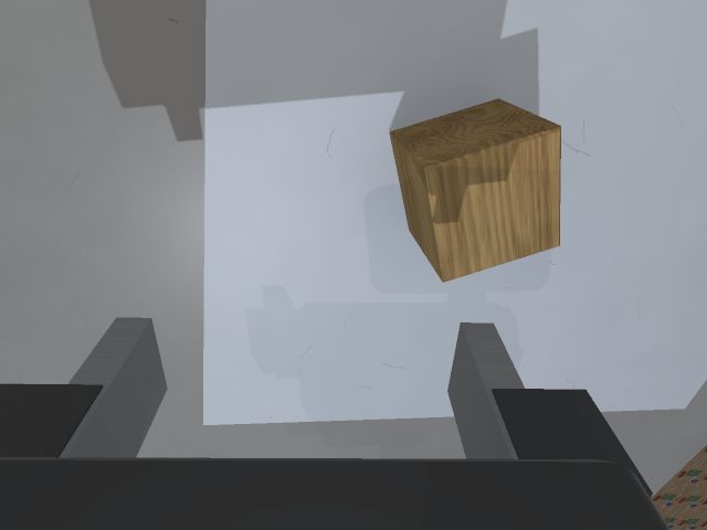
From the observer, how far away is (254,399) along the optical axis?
0.719ft

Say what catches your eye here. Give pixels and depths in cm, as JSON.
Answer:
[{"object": "cube", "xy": [481, 186], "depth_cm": 13.5}]

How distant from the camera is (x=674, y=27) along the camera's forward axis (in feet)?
0.536

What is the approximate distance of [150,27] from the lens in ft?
0.442

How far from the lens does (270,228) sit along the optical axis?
0.175 m

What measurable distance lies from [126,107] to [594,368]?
26.0 centimetres

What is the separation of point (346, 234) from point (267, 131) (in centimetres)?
5.0

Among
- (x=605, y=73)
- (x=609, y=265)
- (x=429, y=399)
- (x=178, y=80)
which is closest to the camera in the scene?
(x=178, y=80)

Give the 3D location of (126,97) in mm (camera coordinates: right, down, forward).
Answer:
(-72, -53, 143)

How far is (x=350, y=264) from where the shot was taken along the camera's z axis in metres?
0.190

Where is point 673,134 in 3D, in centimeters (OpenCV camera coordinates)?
(13.2, -5.4, 18.6)

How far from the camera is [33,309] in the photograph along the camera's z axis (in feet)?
0.572

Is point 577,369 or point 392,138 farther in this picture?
point 577,369

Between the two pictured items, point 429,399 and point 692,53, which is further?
point 429,399

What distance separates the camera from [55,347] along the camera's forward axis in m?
0.185

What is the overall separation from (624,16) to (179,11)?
5.86 inches

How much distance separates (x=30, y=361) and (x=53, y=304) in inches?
1.25

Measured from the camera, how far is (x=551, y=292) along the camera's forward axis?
21.9 cm
